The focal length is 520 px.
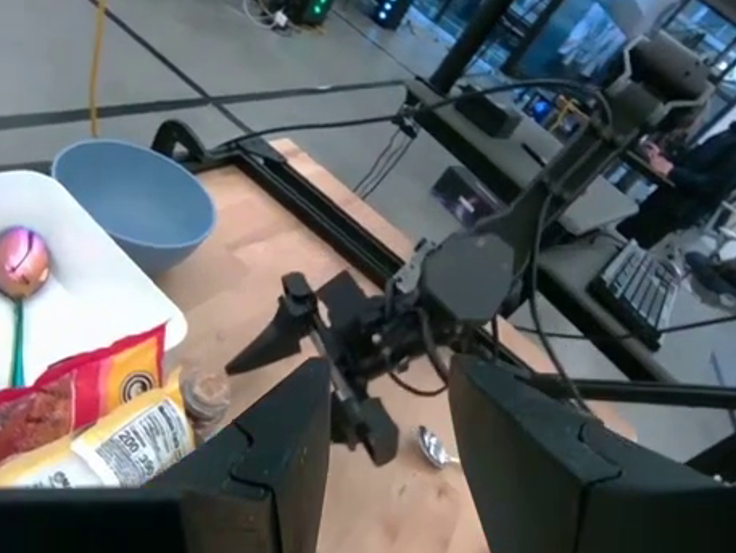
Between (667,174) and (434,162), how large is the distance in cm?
148.6

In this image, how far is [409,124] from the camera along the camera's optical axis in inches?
45.79

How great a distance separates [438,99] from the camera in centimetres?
107.6

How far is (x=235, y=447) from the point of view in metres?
0.066

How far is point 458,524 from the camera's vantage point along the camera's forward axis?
0.500 m

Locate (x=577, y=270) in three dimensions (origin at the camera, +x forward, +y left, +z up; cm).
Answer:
(99.8, -39.0, 1.2)

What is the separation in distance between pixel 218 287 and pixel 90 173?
0.166m

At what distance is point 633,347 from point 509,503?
0.913 m

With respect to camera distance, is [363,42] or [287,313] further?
[363,42]

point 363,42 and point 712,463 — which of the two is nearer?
point 712,463

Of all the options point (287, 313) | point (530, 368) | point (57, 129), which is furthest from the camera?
point (57, 129)

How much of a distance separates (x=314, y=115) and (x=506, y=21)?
2472 mm

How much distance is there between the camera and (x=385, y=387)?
1.908 feet

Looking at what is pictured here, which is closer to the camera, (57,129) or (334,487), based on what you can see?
(334,487)

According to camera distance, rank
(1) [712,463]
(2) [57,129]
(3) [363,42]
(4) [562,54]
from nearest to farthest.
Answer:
1. (1) [712,463]
2. (4) [562,54]
3. (2) [57,129]
4. (3) [363,42]

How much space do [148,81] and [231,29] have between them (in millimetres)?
1340

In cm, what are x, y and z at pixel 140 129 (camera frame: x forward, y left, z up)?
(219.3, 98.0, 63.2)

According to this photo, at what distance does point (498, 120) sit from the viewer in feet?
3.436

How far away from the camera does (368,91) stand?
14.156ft

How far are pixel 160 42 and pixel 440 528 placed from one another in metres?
3.101

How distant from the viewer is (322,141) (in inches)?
124.19

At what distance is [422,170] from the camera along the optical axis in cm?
369.6

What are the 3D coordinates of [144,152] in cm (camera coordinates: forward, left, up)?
(52.0, 22.9, 12.7)
